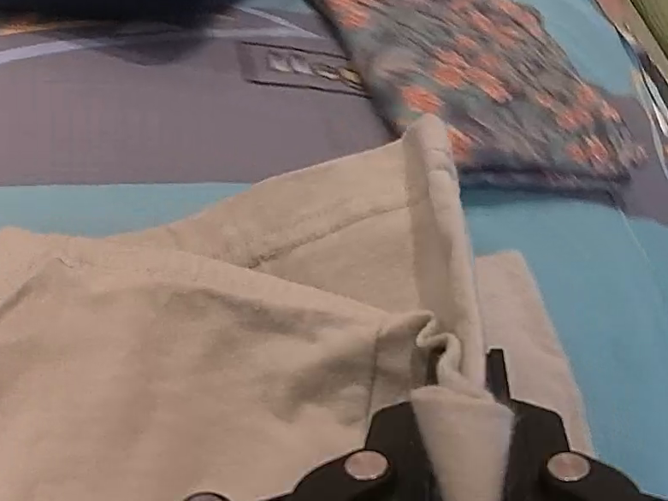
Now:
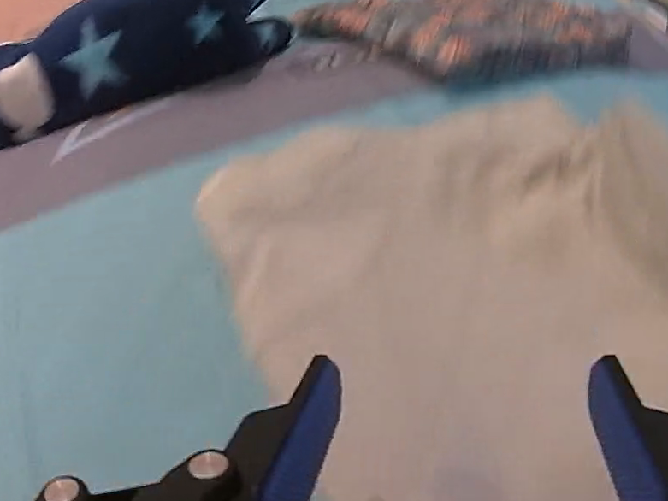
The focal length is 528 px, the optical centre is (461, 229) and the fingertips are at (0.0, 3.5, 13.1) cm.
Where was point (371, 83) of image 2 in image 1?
[323, 133]
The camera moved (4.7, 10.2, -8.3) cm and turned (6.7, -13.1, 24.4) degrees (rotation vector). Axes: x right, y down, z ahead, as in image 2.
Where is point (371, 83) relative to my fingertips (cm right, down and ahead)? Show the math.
Same point in image 1: (323, 133)
Lens distortion: small
Corrected for the turn = (323, 133) rotated by (-6.7, 13.1, -24.4) degrees = (431, 234)
Disparity in y = 234 - 83 = 151 px
Pixels from centre = 234 - 229 = 5 px
Depth = (focal length · move down - pixels from centre · move ahead) / disparity = (528 · 10.2 - 5 · (-8.3)) / 151 = (5385.6 - (-41.5)) / 151 = 5427.1 / 151 = 35.9 cm
Right of the camera ≈ -6.4 cm
Down from the camera ≈ -10.4 cm
Offset = (right, down, depth) - fingertips = (-6.4, -10.4, 35.9) - (0.0, 3.5, 13.1) = (-6.4, -13.9, 22.8) cm
Between the fingers? no
